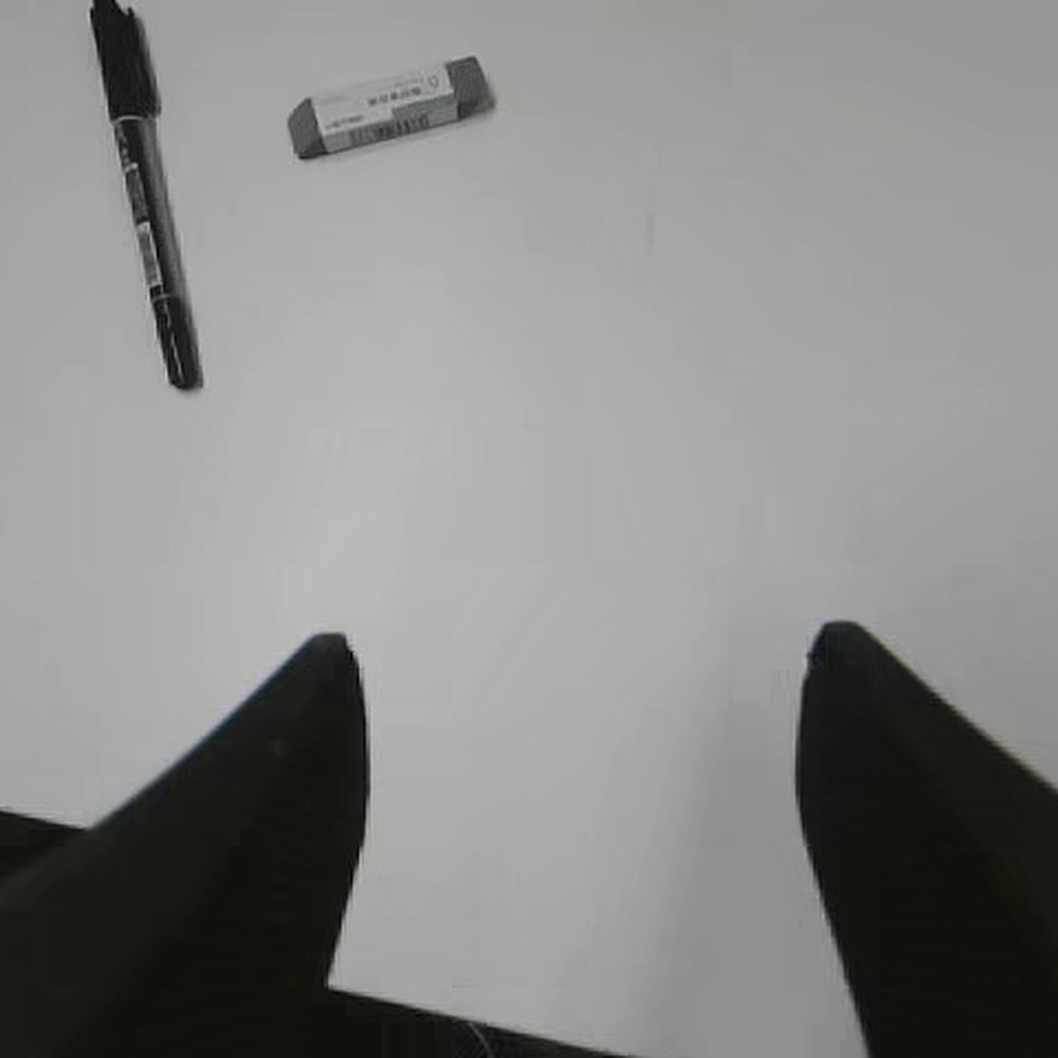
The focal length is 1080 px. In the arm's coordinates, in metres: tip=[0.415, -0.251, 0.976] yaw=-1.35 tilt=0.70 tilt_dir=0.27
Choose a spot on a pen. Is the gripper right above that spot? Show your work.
Pen: at (148, 190)
Spot straight below the gripper: (601, 762)
Offset right in the picture ≈ -0.138 m
Offset up in the picture ≈ 0.174 m
Picture right, in the arm's axes = (cos(yaw), sin(yaw)) = (cos(-1.35), sin(-1.35)) = (0.219, -0.976)
Picture up, in the arm's axes = (-sin(yaw), cos(yaw)) = (0.976, 0.219)
Move = offset right * picture right + offset up * picture up = -0.138 * (0.219, -0.976) + 0.174 * (0.976, 0.219) = (0.140, 0.173) m
New position = tip + move = (0.415, -0.251) + (0.140, 0.173) = (0.555, -0.078) m
Length of the move = sqrt(0.140^2 + 0.173^2) = 0.223 m
Lined up (within 0.02 m)? 0.223 >= 0.02, so no
